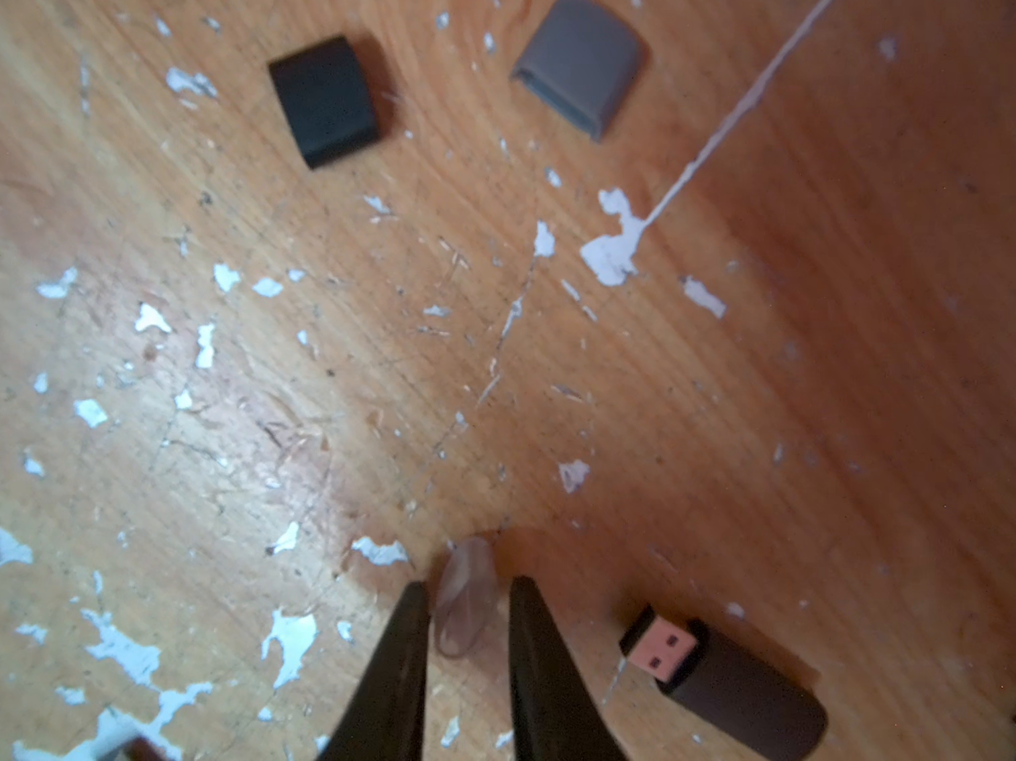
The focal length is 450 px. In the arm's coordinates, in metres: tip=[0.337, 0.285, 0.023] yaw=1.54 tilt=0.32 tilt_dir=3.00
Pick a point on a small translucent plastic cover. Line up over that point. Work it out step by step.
Small translucent plastic cover: pixel (466, 611)
Where the gripper would land: (474, 602)
Error right in the picture ≈ -0.002 m
Error up in the picture ≈ -0.002 m
Picture right, in the arm's axes = (cos(yaw), sin(yaw)) = (cos(1.54), sin(1.54)) = (0.031, 1.000)
Picture up, in the arm's axes = (-sin(yaw), cos(yaw)) = (-1.000, 0.031)
Move = error right · picture right + error up · picture up = -0.002 · (0.031, 1.000) + (-0.002) · (-1.000, 0.031) = (0.002, -0.002) m
New position = tip + move = (0.337, 0.285) + (0.002, -0.002) = (0.339, 0.283) m
Length of the move = √(0.002² + (-0.002)²) = 0.003 m
Lined up to begin with (within 0.02 m)? 0.003 < 0.02, so yes
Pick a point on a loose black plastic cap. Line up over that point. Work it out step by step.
Loose black plastic cap: pixel (325, 98)
Where the gripper would land: (474, 602)
Error right in the picture ≈ -0.027 m
Error up in the picture ≈ 0.092 m
Picture right, in the arm's axes = (cos(yaw), sin(yaw)) = (cos(1.54), sin(1.54)) = (0.031, 1.000)
Picture up, in the arm's axes = (-sin(yaw), cos(yaw)) = (-1.000, 0.031)
Move = error right · picture right + error up · picture up = -0.027 · (0.031, 1.000) + 0.092 · (-1.000, 0.031) = (-0.093, -0.024) m
New position = tip + move = (0.337, 0.285) + (-0.093, -0.024) = (0.244, 0.261) m
Length of the move = √((-0.093)² + (-0.024)²) = 0.096 m
Lined up to begin with (within 0.02 m)? 0.096 ≥ 0.02, so no
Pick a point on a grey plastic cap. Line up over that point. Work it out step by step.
Grey plastic cap: pixel (580, 62)
Where the gripper would land: (474, 602)
Error right in the picture ≈ 0.017 m
Error up in the picture ≈ 0.100 m
Picture right, in the arm's axes = (cos(yaw), sin(yaw)) = (cos(1.54), sin(1.54)) = (0.031, 1.000)
Picture up, in the arm's axes = (-sin(yaw), cos(yaw)) = (-1.000, 0.031)
Move = error right · picture right + error up · picture up = 0.017 · (0.031, 1.000) + 0.100 · (-1.000, 0.031) = (-0.099, 0.020) m
New position = tip + move = (0.337, 0.285) + (-0.099, 0.020) = (0.238, 0.305) m
Length of the move = √((-0.099)² + 0.020²) = 0.101 m
Lined up to begin with (within 0.02 m)? 0.101 ≥ 0.02, so no
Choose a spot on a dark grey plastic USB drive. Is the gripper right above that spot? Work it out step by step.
Dark grey plastic USB drive: pixel (741, 695)
Where the gripper would land: (474, 602)
Error right in the picture ≈ 0.059 m
Error up in the picture ≈ -0.022 m
Picture right, in the arm's axes = (cos(yaw), sin(yaw)) = (cos(1.54), sin(1.54)) = (0.031, 1.000)
Picture up, in the arm's axes = (-sin(yaw), cos(yaw)) = (-1.000, 0.031)
Move = error right · picture right + error up · picture up = 0.059 · (0.031, 1.000) + (-0.022) · (-1.000, 0.031) = (0.024, 0.058) m
New position = tip + move = (0.337, 0.285) + (0.024, 0.058) = (0.361, 0.343) m
Length of the move = √(0.024² + 0.058²) = 0.063 m
Lined up (within 0.02 m)? 0.063 ≥ 0.02, so no
